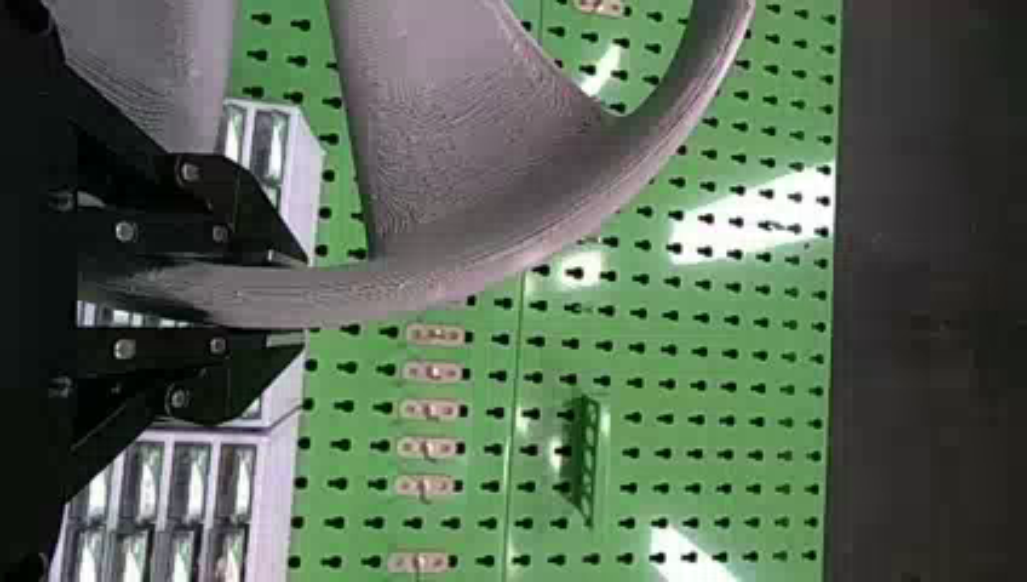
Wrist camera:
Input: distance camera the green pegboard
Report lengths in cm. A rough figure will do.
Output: 73 centimetres
